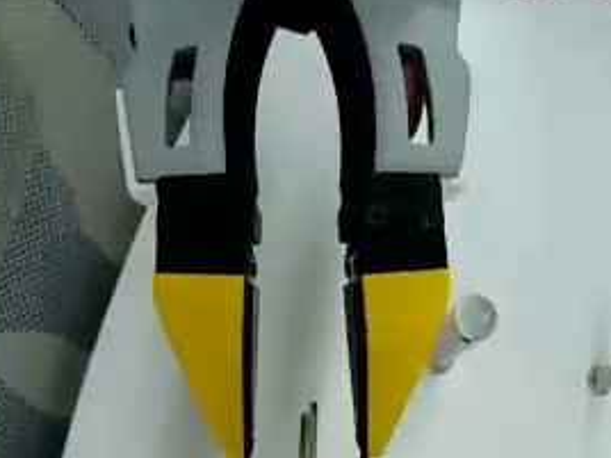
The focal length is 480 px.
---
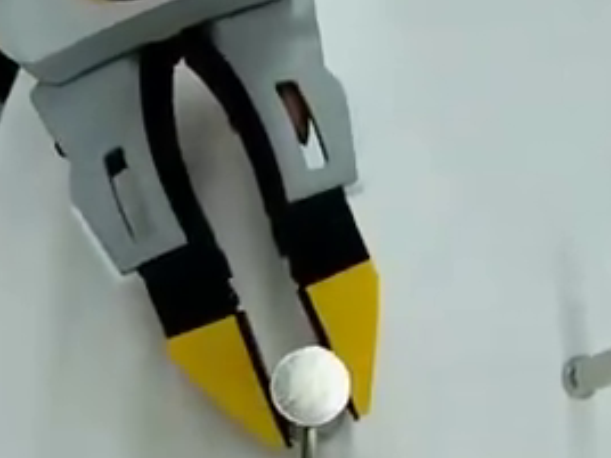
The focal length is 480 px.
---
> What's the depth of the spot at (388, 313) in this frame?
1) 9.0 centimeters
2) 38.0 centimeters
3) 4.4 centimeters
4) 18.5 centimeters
4) 18.5 centimeters
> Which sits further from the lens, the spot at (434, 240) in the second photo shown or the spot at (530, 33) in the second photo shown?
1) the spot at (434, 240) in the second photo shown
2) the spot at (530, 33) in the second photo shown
2) the spot at (530, 33) in the second photo shown
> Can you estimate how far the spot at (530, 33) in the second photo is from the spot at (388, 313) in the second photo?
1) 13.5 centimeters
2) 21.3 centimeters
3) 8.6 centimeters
2) 21.3 centimeters
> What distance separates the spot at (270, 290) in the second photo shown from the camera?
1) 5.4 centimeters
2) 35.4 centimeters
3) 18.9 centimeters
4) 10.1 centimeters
3) 18.9 centimeters
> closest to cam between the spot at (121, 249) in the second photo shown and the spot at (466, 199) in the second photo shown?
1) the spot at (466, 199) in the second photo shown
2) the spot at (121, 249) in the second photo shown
2) the spot at (121, 249) in the second photo shown
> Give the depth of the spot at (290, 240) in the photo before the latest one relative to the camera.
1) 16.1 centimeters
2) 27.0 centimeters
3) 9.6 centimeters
2) 27.0 centimeters
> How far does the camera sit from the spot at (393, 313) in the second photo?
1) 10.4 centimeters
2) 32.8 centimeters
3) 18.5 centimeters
3) 18.5 centimeters
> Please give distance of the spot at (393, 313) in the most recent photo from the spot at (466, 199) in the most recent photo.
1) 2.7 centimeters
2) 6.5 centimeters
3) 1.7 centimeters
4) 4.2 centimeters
2) 6.5 centimeters
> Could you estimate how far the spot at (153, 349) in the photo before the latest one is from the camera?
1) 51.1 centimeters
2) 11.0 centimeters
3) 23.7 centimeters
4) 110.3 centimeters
3) 23.7 centimeters
